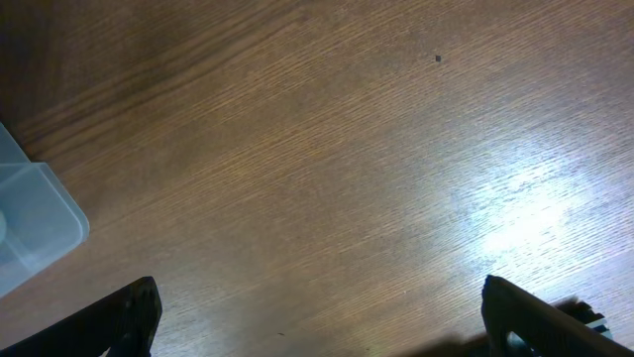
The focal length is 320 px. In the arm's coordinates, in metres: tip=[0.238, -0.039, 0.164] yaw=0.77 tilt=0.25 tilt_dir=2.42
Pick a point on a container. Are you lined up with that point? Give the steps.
Container: pixel (43, 217)
Where the gripper would land: (319, 181)
Error right in the image ≈ -0.242 m
Error up in the image ≈ -0.036 m
Image right, in the arm's axes = (cos(yaw), sin(yaw)) = (cos(0.77), sin(0.77)) = (0.718, 0.696)
Image up, in the arm's axes = (-sin(yaw), cos(yaw)) = (-0.696, 0.718)
Move = error right · image right + error up · image up = -0.242 · (0.718, 0.696) + (-0.036) · (-0.696, 0.718) = (-0.149, -0.194) m
Target = tip + move = (0.238, -0.039) + (-0.149, -0.194) = (0.089, -0.233) m
Distance to move = √((-0.149)² + (-0.194)²) = 0.245 m
Lined up (within 0.02 m)? 0.245 ≥ 0.02, so no
